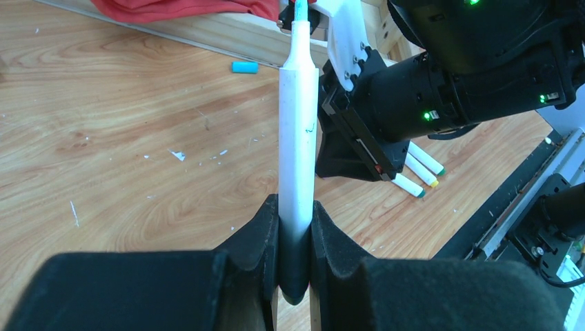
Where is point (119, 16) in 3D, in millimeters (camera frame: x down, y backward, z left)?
(-141, -273, 166)

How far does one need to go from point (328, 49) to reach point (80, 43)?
27.1 centimetres

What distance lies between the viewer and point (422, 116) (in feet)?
0.626

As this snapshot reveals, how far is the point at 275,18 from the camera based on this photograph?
1.237ft

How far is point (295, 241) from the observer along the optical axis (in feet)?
0.344

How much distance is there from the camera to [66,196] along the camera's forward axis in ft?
0.766

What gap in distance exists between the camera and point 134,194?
9.93 inches

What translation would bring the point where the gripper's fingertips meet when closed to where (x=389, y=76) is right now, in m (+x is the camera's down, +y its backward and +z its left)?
(-0.081, -0.052, -0.063)

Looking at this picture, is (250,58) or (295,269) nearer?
(295,269)

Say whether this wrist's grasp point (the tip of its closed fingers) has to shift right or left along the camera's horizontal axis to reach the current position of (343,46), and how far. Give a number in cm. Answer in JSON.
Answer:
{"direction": "right", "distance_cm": 3.0}

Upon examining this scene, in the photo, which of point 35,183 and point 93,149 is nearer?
point 35,183

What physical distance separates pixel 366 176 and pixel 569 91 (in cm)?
14.8

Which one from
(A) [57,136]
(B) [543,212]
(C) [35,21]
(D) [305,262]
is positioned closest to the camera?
(D) [305,262]

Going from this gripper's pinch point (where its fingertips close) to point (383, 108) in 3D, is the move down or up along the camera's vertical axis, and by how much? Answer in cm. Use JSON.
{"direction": "up", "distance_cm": 6.0}

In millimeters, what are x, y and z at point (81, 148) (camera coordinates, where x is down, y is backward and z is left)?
(-17, -254, 187)

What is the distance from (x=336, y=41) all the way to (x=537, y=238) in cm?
39.6

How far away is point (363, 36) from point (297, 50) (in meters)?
0.155

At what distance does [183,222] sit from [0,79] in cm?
20.4

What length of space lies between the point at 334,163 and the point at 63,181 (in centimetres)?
22.8

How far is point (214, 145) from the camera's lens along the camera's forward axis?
0.982ft

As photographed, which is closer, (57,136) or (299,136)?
(299,136)

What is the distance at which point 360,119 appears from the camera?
202 millimetres

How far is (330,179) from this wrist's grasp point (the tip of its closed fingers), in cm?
18.1

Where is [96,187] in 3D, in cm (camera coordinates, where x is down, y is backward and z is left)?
(1.5, -24.4, 16.7)

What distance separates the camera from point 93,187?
0.243 metres

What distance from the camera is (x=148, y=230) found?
0.243 m

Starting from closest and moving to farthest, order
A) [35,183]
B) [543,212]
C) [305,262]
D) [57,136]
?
[305,262] → [35,183] → [57,136] → [543,212]
